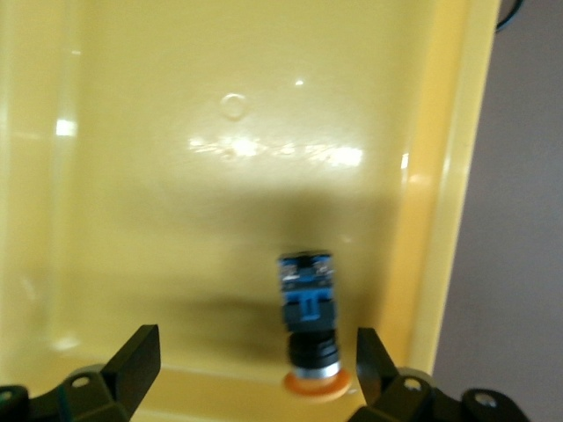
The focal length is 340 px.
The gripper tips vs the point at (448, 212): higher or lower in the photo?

lower

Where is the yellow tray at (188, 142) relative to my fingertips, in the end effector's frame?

0.047 metres to the left, 0.097 metres up and 0.056 metres forward

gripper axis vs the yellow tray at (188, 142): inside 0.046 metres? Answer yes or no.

no

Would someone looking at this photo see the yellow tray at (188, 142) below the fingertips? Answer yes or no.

no

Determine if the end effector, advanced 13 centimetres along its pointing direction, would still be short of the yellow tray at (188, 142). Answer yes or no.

no

